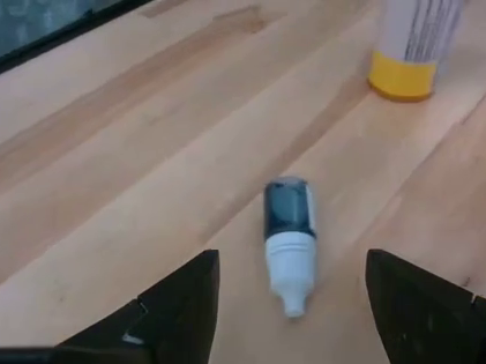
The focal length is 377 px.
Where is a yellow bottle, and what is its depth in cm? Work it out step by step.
Pixel: (411, 47)
Opposite edges: (378, 37), (442, 54)
Span in the image = √((442 − 378)² + (54 − 37)²) = 66 px
True span ≈ 3.0 cm
Depth = focal length × true span / span in the image = 377 × 3.0 / 66 = 17.1 cm
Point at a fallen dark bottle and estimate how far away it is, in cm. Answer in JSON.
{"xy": [289, 242], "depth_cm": 12.4}
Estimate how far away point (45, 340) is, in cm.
12.4
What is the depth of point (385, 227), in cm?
14.5
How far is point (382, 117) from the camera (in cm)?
18.5
